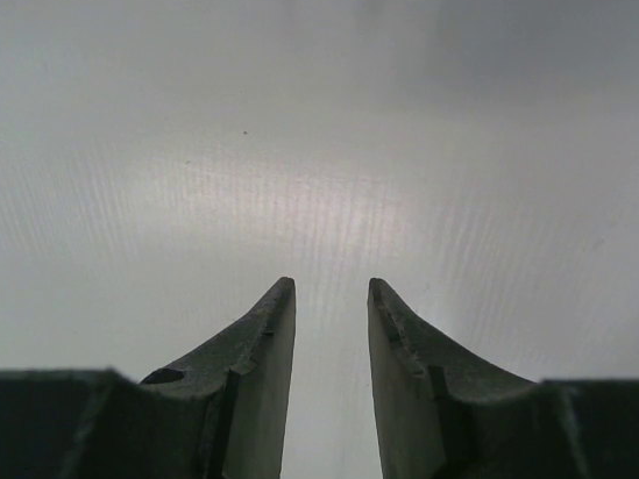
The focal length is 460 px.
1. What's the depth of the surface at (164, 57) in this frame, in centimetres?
18.4 centimetres
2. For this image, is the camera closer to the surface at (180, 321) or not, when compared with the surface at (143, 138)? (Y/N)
N
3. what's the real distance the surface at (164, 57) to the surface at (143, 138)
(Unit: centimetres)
4.0 centimetres
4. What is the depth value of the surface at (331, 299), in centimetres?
24.0 centimetres
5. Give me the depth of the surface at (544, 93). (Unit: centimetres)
16.6 centimetres
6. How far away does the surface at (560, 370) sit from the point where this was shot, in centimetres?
24.1 centimetres
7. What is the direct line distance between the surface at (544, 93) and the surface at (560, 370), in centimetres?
15.4 centimetres
